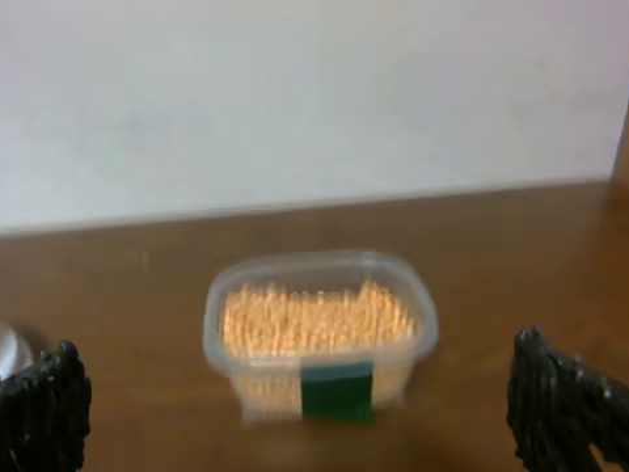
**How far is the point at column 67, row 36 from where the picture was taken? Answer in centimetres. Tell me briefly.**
The point at column 67, row 36 lies at roughly 49.5 centimetres from the camera.

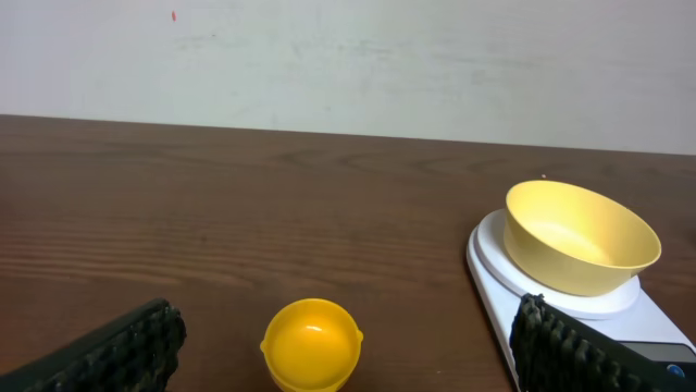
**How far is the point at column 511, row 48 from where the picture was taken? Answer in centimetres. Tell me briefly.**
The point at column 511, row 48 lies at roughly 56.5 centimetres from the camera.

